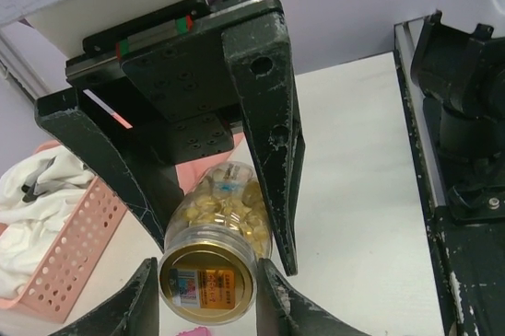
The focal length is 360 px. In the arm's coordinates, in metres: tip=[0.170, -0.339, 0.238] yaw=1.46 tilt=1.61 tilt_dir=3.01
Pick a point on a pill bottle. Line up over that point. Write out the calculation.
Pill bottle: pixel (219, 233)
Going straight down, the gripper lands at: (210, 265)
Gap right in the picture ~ 0.011 m
Gap up in the picture ~ 0.004 m
Picture right, in the arm's axes = (cos(yaw), sin(yaw)) = (cos(1.46), sin(1.46)) = (0.111, 0.994)
Picture up, in the arm's axes = (-sin(yaw), cos(yaw)) = (-0.994, 0.111)
Move = gap right * picture right + gap up * picture up = 0.011 * (0.111, 0.994) + 0.004 * (-0.994, 0.111) = (-0.003, 0.011) m
Target = tip + move = (0.170, -0.339) + (-0.003, 0.011) = (0.167, -0.328) m
Distance to move = sqrt((-0.003)**2 + 0.011**2) = 0.011 m
Already lined up (within 0.02 m)? 0.011 < 0.02, so yes
